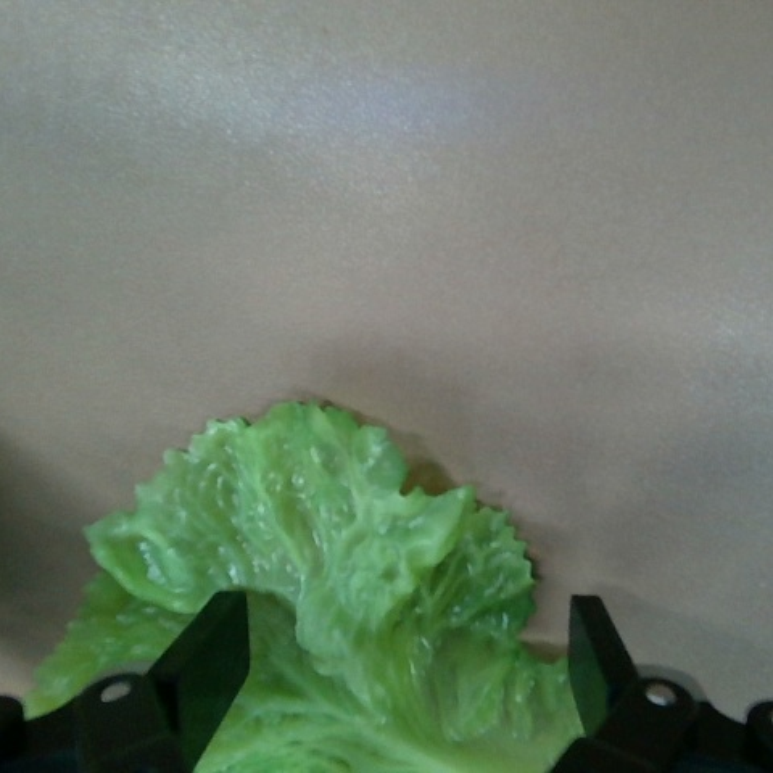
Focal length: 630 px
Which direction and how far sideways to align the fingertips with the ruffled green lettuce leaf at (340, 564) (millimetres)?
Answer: left 15 mm
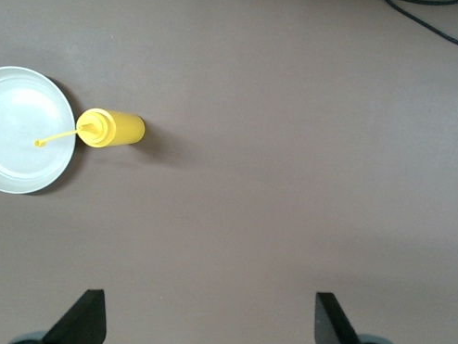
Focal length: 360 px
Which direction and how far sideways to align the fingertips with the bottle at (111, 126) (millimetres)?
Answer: left 141 mm
